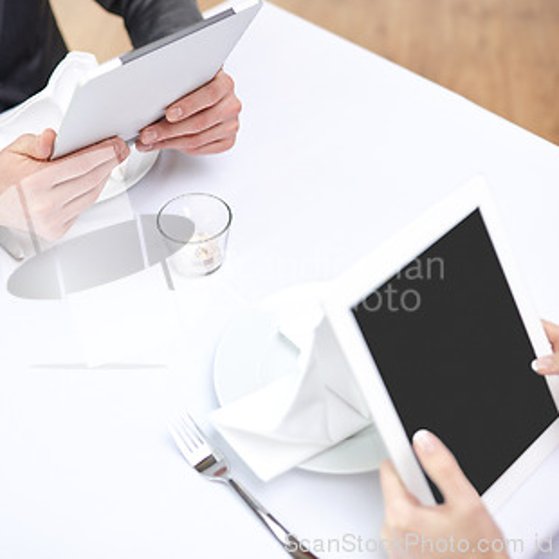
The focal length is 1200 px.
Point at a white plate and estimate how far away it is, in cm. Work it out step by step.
Location: (274, 361)
Endpoints: (237, 318), (359, 471)
Apparent span = √((359 − 237)² + (471 − 318)²) = 196 px
Physical span ≈ 17.0 cm
Distance = focal length × physical span ÷ apparent span = 1200 × 17.0 ÷ 196 = 104.1 cm
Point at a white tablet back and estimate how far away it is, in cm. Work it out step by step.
Location: (150, 80)
Endpoints: (54, 146), (260, 6)
Apparent span = √((260 − 54)² + (146 − 6)²) = 249 px
Physical span ≈ 22.2 cm
Distance = focal length × physical span ÷ apparent span = 1200 × 22.2 ÷ 249 = 107.0 cm
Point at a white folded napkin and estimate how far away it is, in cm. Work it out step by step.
Location: (296, 404)
Endpoints: (251, 467), (334, 348)
Apparent span = √((334 − 251)² + (467 − 348)²) = 145 px
Physical span ≈ 11.5 cm
Distance = focal length × physical span ÷ apparent span = 1200 × 11.5 ÷ 145 = 95.2 cm
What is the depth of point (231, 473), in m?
0.979
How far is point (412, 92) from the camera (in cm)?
133.0
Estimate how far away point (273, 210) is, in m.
1.199
